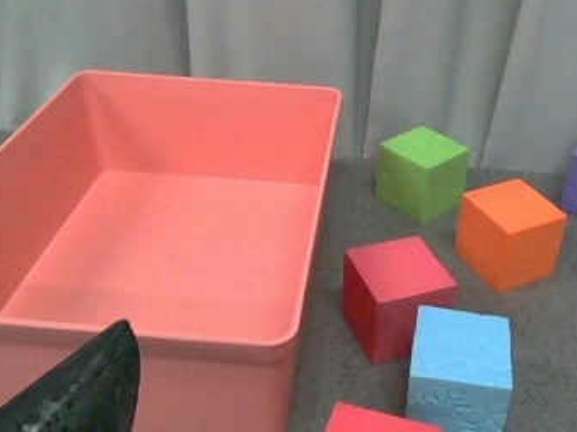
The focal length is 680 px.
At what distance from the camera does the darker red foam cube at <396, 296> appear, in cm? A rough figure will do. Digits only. 44
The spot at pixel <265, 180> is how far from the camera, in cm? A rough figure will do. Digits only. 68
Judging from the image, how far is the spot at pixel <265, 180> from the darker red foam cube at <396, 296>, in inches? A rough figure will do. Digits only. 10
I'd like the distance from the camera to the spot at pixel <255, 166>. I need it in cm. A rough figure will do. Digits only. 67
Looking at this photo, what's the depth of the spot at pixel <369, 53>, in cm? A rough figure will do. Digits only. 68
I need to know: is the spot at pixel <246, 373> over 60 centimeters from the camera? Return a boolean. false
